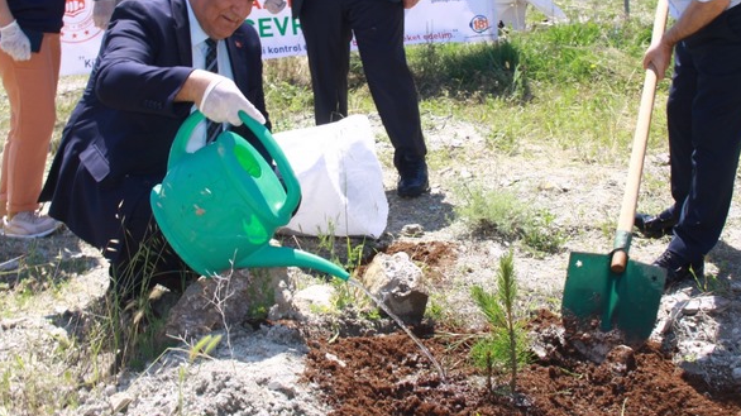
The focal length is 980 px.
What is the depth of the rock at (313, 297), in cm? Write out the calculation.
Endpoints: (293, 299), (333, 299)
Real size ≈ 13.8 cm
Size in pixels = 333 - 293 = 40 px
Depth = focal length · real size / size in pixels = 980 · 13.8 / 40 = 338.1 cm
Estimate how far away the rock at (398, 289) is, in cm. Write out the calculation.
Endpoints: (365, 268), (422, 319)
Real size ≈ 25.8 cm
Size in pixels = √((422 - 365)² + (319 - 268)²) = 76 px
Depth = focal length · real size / size in pixels = 980 · 25.8 / 76 = 332.7 cm
